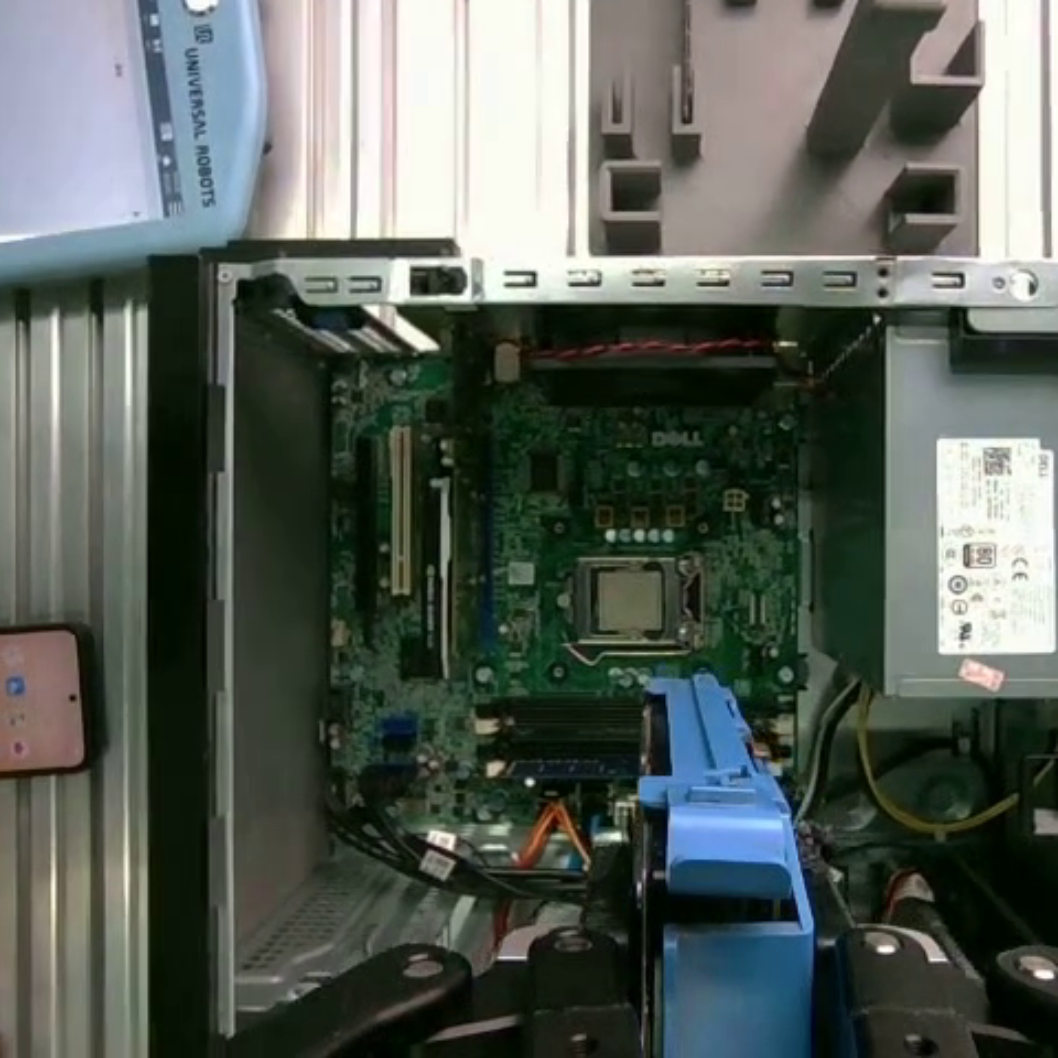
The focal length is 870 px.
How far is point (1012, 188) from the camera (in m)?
0.47
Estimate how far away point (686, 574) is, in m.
0.45
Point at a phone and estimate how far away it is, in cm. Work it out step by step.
Pixel: (23, 682)
Edge pixels: (23, 627), (23, 774)
Apparent size = 774 − 627 = 147 px
Actual size ≈ 7.8 cm
Depth = focal length × actual size / apparent size = 870 × 7.8 / 147 = 46.2 cm
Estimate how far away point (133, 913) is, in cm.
47.0
